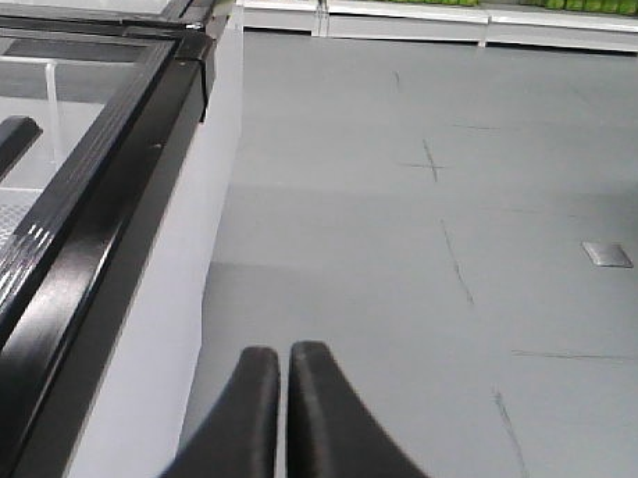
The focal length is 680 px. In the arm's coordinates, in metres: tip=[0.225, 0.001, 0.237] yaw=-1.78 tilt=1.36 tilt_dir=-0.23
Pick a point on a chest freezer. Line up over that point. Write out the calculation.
Chest freezer: at (64, 263)
Where the gripper would land: below the image
Offset right in the image ≈ -0.119 m
Offset up in the image ≈ 0.270 m
Image right, in the arm's axes = (cos(yaw), sin(yaw)) = (cos(-1.78), sin(-1.78)) = (-0.208, -0.978)
Image up, in the arm's axes = (-sin(yaw), cos(yaw)) = (0.978, -0.208)
Move = offset right × image right + offset up × image up = -0.119 × (-0.208, -0.978) + 0.270 × (0.978, -0.208) = (0.289, 0.060) m
Target = tip + move = (0.225, 0.001) + (0.289, 0.060) = (0.514, 0.061) m
Length of the move = √(0.289² + 0.060²) = 0.295 m
Lined up before moving (within 0.02 m)? 0.295 ≥ 0.02, so no
